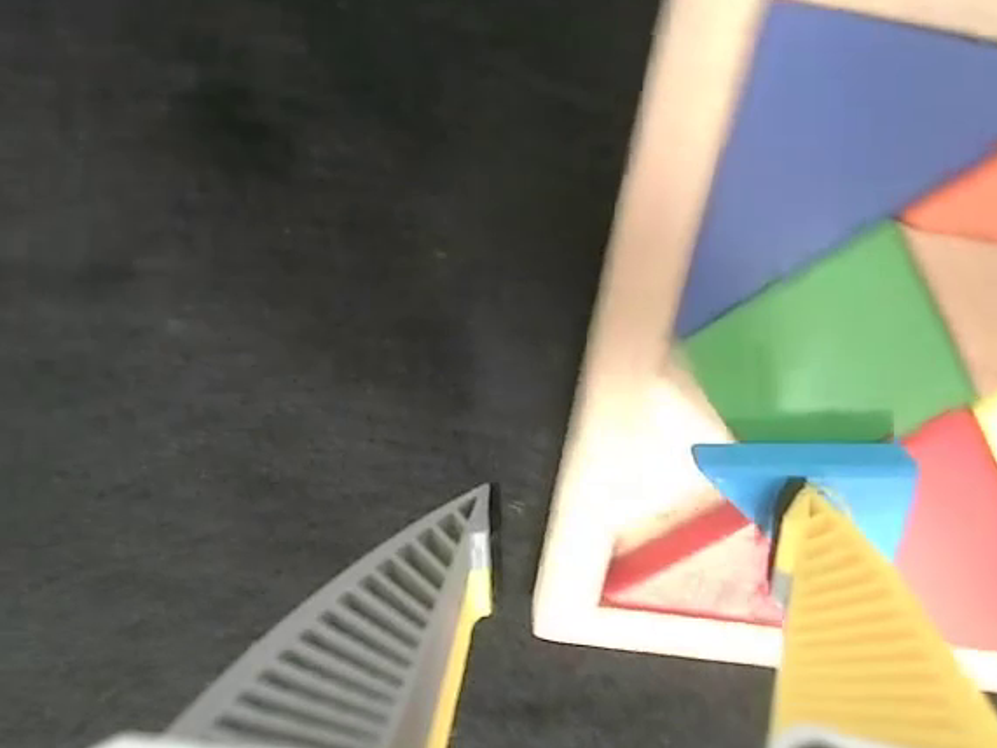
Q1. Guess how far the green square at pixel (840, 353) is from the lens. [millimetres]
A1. 125 mm.

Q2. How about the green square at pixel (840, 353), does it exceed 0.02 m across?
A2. Yes.

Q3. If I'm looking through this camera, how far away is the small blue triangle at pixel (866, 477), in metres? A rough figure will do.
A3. 0.13 m.

